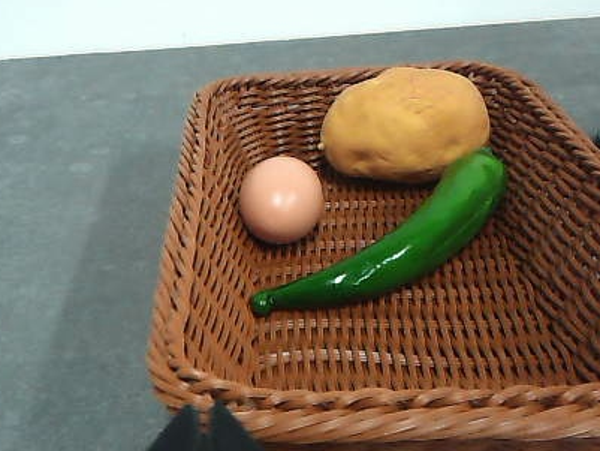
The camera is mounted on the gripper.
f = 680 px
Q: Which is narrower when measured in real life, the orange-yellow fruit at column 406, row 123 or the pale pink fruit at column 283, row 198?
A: pale pink fruit
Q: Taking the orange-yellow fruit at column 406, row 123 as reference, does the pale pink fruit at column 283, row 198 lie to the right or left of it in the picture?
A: left
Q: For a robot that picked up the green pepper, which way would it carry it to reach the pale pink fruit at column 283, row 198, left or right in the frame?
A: left
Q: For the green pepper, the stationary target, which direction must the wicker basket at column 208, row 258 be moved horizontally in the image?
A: right
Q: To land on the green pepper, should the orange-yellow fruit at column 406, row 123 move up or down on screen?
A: down
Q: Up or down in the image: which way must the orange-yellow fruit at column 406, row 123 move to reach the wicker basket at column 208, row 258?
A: down
